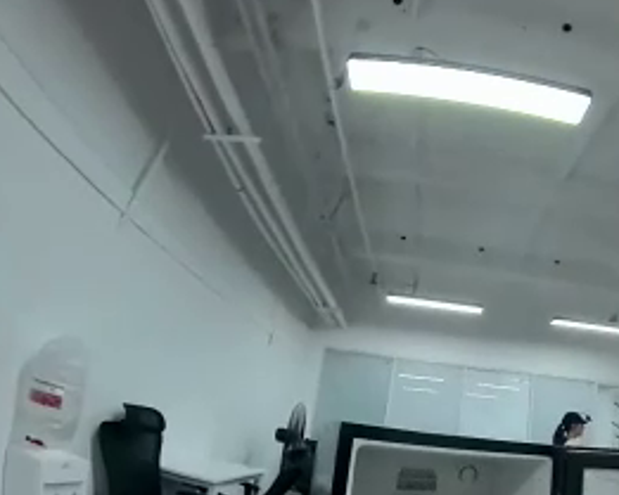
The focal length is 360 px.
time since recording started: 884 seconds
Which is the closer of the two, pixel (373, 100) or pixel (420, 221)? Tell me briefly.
Pixel (373, 100) is closer.

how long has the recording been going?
it's been going for 884 seconds.

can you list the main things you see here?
ceiling lights, pipes, water dispenser, office chair, desk, person in a cap

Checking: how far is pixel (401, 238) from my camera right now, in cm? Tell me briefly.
446 cm.

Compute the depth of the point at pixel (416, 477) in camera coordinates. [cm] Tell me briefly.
About 62 cm from the camera.

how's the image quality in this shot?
it's a bit soft and grainy, with the nearest ceiling light blown out to white.

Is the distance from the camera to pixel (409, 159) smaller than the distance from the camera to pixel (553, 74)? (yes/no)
no

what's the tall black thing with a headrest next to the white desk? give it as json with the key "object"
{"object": "office chair"}

